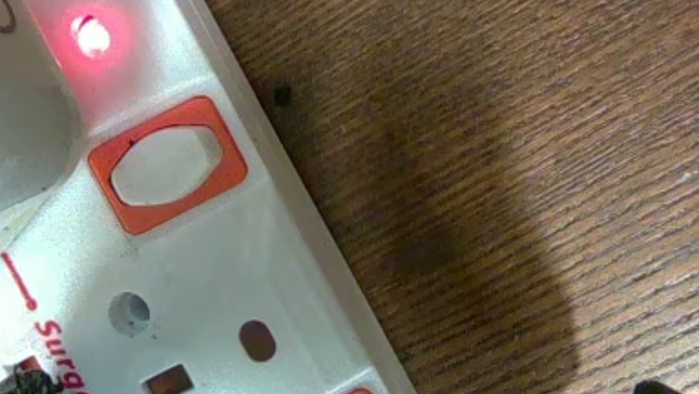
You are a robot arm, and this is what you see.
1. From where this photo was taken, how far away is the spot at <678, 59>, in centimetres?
10.4 centimetres
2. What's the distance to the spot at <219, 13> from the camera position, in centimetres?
11.4 centimetres
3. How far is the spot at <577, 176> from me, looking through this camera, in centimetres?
10.8 centimetres
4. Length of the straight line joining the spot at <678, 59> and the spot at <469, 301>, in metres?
0.057 metres
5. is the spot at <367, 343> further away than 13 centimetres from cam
nope
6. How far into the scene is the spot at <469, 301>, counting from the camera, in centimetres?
11.4 centimetres
